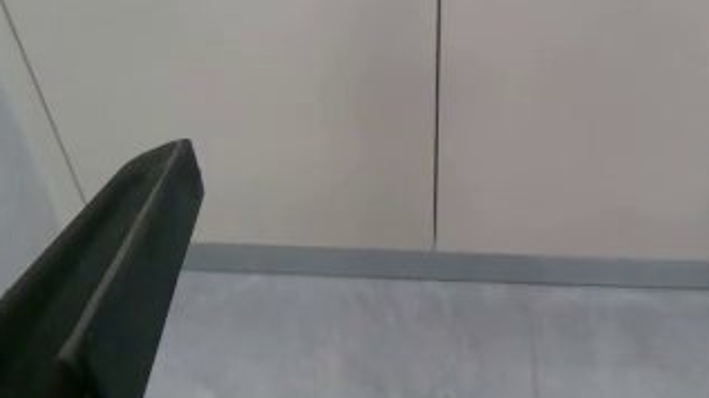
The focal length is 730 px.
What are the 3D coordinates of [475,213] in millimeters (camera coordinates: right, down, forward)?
(145, 17, 852)

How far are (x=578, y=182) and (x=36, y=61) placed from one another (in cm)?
58.2

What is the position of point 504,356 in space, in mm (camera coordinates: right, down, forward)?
(195, 202, 924)

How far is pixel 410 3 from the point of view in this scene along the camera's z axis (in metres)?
0.671

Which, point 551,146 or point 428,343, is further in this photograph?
point 428,343

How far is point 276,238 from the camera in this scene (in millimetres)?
909

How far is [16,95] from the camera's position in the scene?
0.789 m

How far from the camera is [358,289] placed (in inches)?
40.07

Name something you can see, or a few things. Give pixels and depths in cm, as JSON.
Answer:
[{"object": "double cabinet doors", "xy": [645, 5], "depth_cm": 64.2}, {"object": "grey floor", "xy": [443, 385], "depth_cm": 90.3}]

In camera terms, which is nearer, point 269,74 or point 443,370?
point 269,74

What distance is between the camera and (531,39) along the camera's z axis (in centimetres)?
68.1

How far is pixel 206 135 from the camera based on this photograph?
0.806m

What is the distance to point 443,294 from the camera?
1.002m

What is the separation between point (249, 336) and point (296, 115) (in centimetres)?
34.6

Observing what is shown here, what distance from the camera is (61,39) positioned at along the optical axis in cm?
73.7

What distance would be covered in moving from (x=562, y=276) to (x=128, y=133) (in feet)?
1.930

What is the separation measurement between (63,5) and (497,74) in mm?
420
